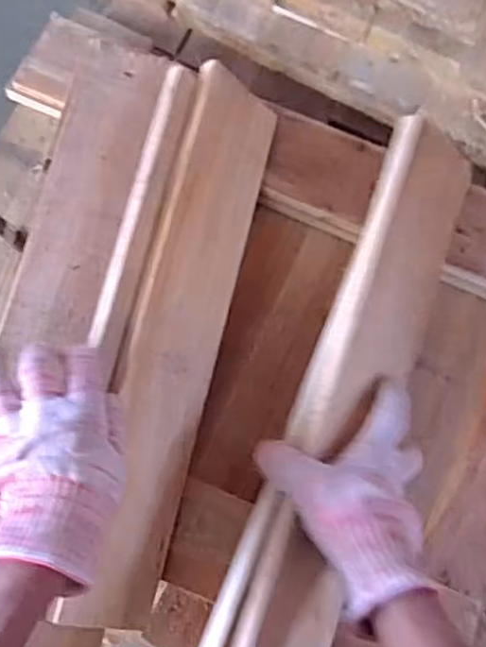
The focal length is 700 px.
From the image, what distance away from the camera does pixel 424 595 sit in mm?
423

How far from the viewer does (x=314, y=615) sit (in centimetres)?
49.5

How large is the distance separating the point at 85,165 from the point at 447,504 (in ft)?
1.36

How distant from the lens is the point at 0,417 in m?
0.44

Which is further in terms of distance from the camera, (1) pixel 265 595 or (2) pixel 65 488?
(1) pixel 265 595

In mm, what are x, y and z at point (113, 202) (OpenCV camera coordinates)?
(-107, -98, 569)

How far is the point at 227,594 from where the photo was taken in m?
0.47

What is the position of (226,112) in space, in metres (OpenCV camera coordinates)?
(-0.015, -0.170, 0.581)

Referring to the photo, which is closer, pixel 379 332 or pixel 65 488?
pixel 65 488

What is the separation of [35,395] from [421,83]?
0.44 metres

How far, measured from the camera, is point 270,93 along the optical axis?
709 mm

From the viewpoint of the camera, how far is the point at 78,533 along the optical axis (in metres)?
0.40

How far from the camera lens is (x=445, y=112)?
0.66m

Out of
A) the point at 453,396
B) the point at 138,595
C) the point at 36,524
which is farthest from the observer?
the point at 453,396

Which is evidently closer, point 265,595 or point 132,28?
point 265,595

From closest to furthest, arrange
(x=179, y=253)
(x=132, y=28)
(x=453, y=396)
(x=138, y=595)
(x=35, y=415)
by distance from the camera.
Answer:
(x=35, y=415) < (x=138, y=595) < (x=179, y=253) < (x=453, y=396) < (x=132, y=28)

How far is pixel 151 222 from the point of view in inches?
21.32

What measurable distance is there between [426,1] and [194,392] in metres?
0.34

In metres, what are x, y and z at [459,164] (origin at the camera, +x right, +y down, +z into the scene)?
(0.177, -0.131, 0.613)

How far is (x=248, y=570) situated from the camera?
47.6 cm

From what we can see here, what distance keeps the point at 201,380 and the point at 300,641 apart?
0.20m

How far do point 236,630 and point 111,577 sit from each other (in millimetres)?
95

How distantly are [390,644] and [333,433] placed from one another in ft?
0.47
